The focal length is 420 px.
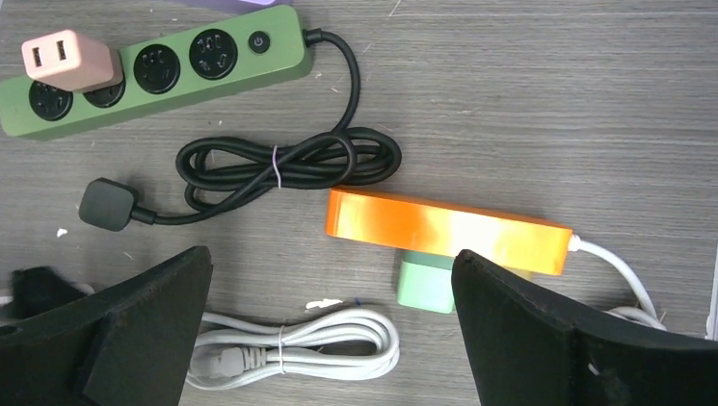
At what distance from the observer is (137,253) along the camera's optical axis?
33.7 cm

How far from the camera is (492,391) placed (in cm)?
11.2

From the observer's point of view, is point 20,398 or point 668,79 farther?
point 668,79

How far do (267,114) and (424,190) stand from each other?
0.135m

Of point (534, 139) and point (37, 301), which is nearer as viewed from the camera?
point (37, 301)

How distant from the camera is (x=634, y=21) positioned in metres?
0.305

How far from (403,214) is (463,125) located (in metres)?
0.091

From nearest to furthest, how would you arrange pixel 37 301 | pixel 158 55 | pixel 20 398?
pixel 20 398, pixel 37 301, pixel 158 55

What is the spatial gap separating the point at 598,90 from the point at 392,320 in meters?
0.227

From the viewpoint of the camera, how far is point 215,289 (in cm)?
33.5

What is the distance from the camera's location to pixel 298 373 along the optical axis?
334 mm

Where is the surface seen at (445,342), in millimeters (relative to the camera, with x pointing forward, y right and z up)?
(325, 67, -108)

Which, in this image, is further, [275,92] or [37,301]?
[275,92]

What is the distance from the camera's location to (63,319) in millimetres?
79

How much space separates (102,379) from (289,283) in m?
0.253

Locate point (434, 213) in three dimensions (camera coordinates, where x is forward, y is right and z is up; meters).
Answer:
(0.271, 0.048, -0.007)

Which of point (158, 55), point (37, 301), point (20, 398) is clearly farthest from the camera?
point (158, 55)

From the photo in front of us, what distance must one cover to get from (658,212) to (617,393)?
1.001ft

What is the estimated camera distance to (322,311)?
1.082 ft

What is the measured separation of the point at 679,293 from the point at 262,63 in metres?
0.344

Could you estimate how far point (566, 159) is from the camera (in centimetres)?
31.2

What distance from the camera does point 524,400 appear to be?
0.093 metres

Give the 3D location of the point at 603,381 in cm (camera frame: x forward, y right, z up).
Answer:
(6.6, 3.8, -2.8)
